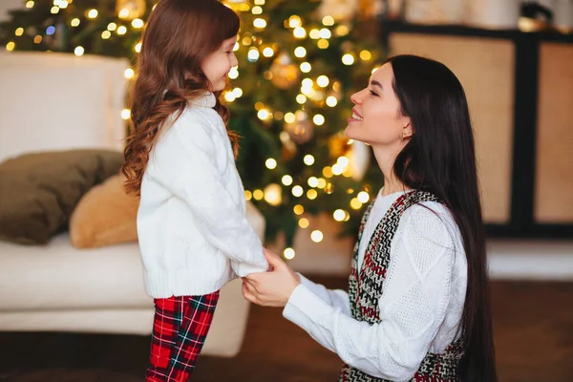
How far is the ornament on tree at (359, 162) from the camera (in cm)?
346.3
